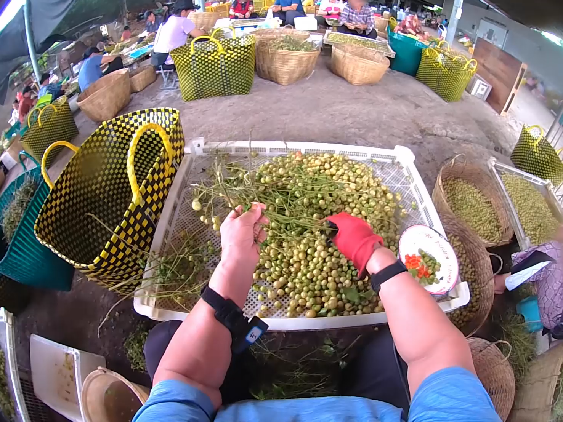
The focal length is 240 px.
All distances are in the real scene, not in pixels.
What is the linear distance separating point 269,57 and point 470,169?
5.726 feet

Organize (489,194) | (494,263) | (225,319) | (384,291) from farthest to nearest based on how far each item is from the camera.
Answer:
(489,194) → (494,263) → (384,291) → (225,319)

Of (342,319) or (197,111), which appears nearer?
(342,319)

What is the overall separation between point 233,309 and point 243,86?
5.912 ft

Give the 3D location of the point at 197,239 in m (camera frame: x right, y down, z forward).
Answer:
(-0.222, 0.073, 0.591)

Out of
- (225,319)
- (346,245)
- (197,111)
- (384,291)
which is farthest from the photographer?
(197,111)

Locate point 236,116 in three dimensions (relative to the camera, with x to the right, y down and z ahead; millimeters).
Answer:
(-333, -676, 1570)

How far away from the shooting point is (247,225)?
0.376 m

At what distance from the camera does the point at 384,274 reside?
35.6cm

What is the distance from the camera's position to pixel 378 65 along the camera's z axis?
1.739m

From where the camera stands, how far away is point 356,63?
1.722 meters

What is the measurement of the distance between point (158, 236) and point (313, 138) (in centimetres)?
110.2

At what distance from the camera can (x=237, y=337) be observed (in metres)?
0.306

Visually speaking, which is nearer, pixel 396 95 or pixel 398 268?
pixel 398 268

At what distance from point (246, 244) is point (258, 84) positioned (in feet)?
6.443

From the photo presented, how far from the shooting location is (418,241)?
22.09 inches

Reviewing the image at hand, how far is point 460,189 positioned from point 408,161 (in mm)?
543

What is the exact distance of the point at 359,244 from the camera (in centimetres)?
40.1

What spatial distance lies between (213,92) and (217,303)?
186.0cm

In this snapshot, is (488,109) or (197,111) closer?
(197,111)

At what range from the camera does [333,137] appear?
1.419 m

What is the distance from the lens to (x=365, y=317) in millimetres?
450

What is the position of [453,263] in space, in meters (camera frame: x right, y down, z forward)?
(0.452, 0.137, 0.487)
